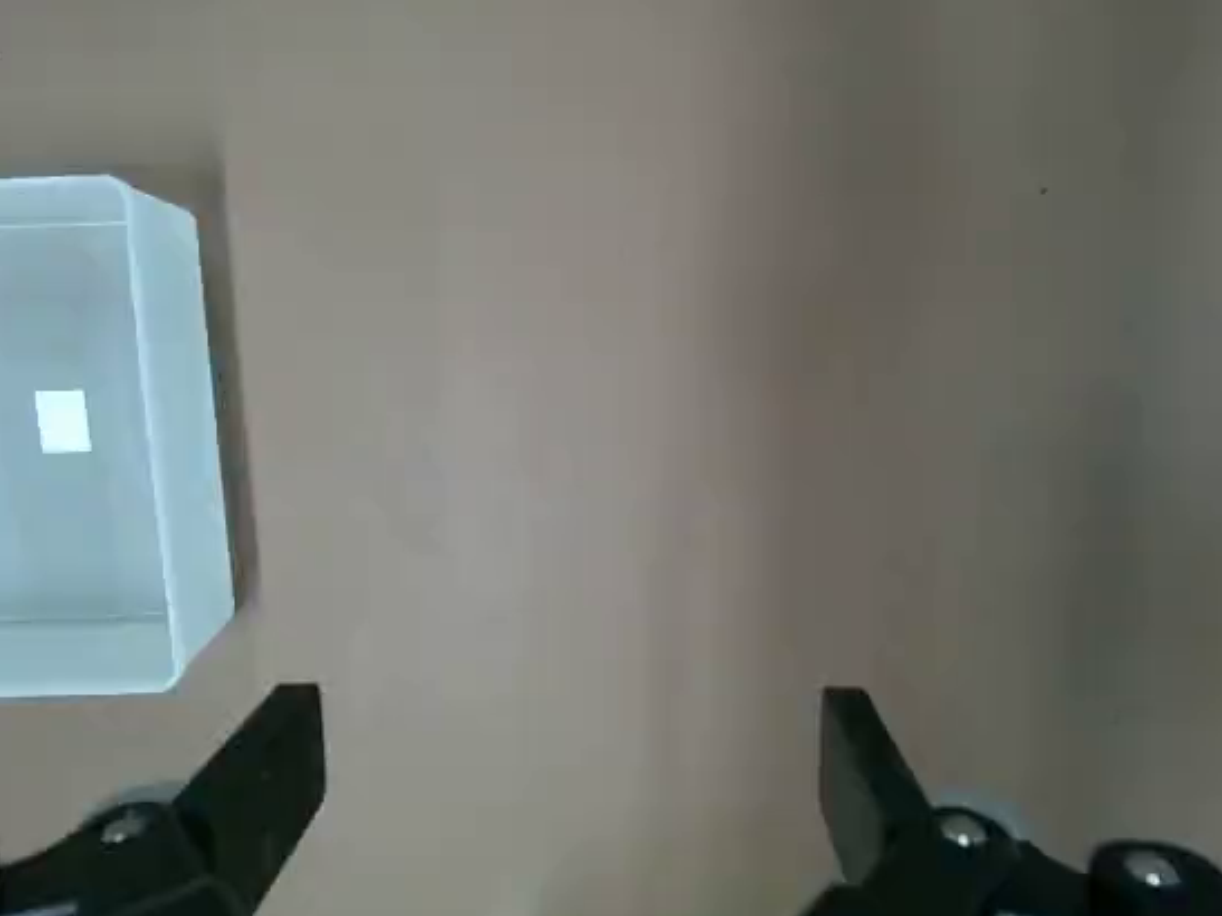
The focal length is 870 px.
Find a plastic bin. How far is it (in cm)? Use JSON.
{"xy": [65, 514], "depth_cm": 63.7}
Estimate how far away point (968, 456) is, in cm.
62.7
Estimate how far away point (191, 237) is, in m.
0.60
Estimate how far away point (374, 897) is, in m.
0.68
